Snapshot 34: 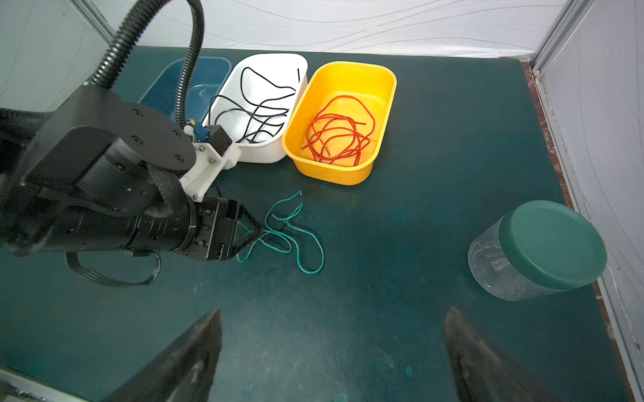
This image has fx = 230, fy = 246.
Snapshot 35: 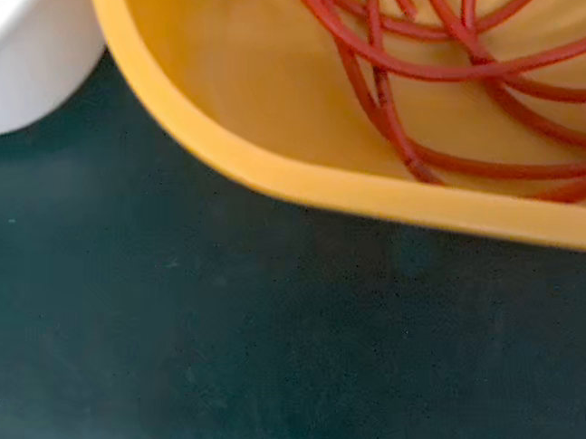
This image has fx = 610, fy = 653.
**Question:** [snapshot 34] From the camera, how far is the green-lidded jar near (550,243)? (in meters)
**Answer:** The depth is 0.215 m.

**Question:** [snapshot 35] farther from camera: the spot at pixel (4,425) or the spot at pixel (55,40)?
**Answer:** I'd go with the spot at pixel (4,425).

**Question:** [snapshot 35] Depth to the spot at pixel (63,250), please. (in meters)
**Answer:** It's about 0.165 m away.

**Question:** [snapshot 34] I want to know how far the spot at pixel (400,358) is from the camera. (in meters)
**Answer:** That's 0.276 m.

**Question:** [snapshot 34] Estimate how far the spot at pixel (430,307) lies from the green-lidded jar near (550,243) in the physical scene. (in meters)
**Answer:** Close to 0.149 m.

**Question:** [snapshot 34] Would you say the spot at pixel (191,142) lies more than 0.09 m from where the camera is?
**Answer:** Yep

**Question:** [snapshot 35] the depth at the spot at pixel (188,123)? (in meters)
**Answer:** I'd estimate 0.105 m.

